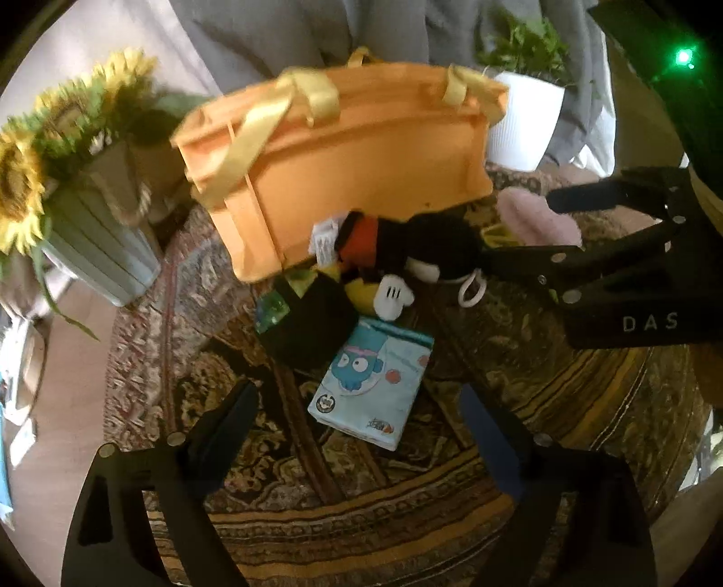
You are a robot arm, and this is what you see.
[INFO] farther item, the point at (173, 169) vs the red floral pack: no red floral pack in view
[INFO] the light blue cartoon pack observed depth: 14.5 cm
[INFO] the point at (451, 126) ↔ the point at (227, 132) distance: 18.4 cm
